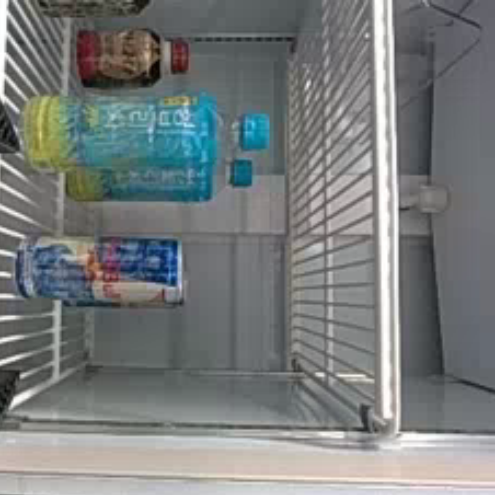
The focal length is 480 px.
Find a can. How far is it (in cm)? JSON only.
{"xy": [101, 270], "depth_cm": 37.6}
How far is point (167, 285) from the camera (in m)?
0.380
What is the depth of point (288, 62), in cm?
67.5
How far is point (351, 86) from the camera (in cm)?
40.9
